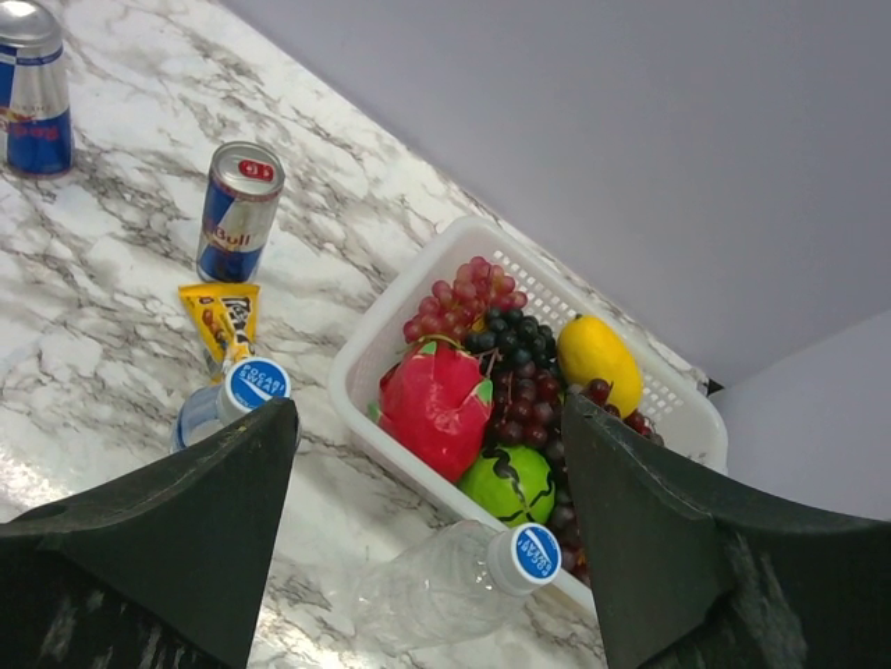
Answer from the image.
Q: In photo terms, if a rope tied to the yellow snack packet located at x=220, y=310 is pulled leftwards, does the yellow snack packet located at x=220, y=310 move away from the centre or toward the centre?
A: away from the centre
Q: Which word wrongly describes where the yellow snack packet located at x=220, y=310 is relative to the small whitish bottle cap located at x=524, y=554, right or left?
A: right
Q: Would a small rightward step of the gripper, as seen by the wrist camera, shrink its side-to-side gap to the small whitish bottle cap located at x=524, y=554?
A: yes
Q: If this image were a map with north pointing down, which of the small whitish bottle cap located at x=524, y=554 or the yellow snack packet located at x=220, y=310 would lie further north?
A: the small whitish bottle cap
Q: Assuming identical actual sizes, which would cover more pixels: the small whitish bottle cap located at x=524, y=554 or the yellow snack packet located at x=220, y=310?
A: the small whitish bottle cap
